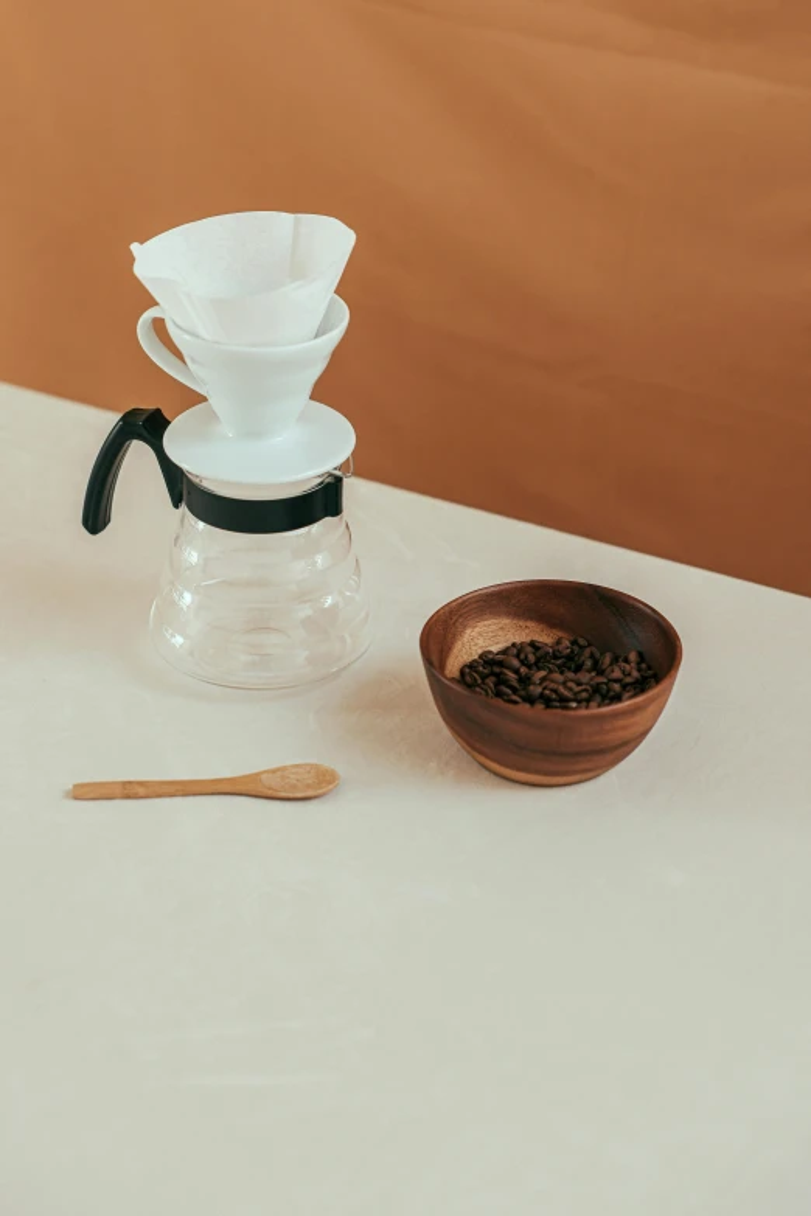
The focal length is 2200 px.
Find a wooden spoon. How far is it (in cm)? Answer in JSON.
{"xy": [247, 783], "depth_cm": 107.8}
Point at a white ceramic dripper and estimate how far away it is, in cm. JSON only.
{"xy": [247, 311], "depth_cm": 106.8}
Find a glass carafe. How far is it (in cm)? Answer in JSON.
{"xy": [246, 572], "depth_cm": 117.8}
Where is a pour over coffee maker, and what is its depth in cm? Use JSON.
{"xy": [250, 454], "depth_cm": 112.1}
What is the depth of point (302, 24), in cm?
148.1
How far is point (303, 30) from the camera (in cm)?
148.2
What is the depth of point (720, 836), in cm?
106.2
